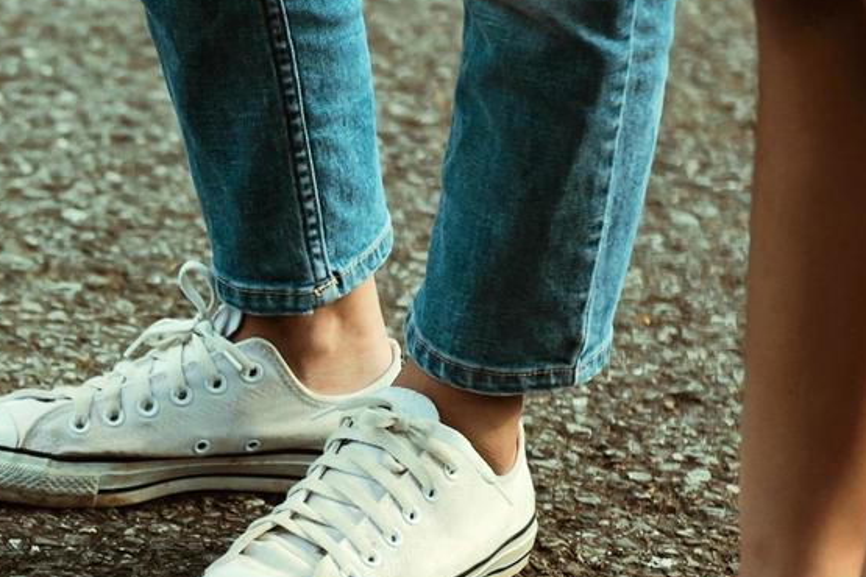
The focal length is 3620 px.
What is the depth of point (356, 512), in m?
1.89
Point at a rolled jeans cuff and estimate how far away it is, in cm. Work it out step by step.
Pixel: (305, 293)
Opposite edges: (227, 306), (390, 258)
Size in pixels = √((390 − 227)² + (306 − 258)²) = 170 px
Actual size ≈ 9.5 cm
Distance = focal length × actual size ÷ size in pixels = 3620 × 9.5 ÷ 170 = 202.3 cm
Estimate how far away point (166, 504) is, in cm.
208.0
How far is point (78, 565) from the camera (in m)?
2.01
